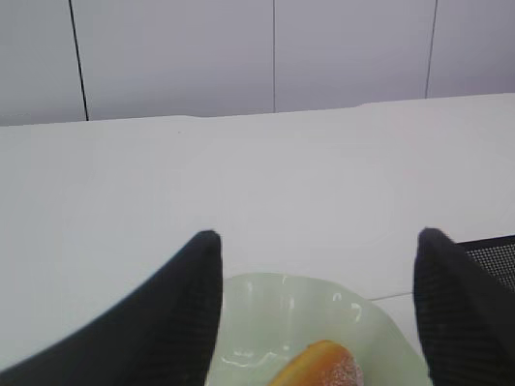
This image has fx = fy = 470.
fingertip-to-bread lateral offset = Right: 0.7 centimetres
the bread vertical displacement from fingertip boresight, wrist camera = Down: 17.6 centimetres
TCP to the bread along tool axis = 13.7 centimetres
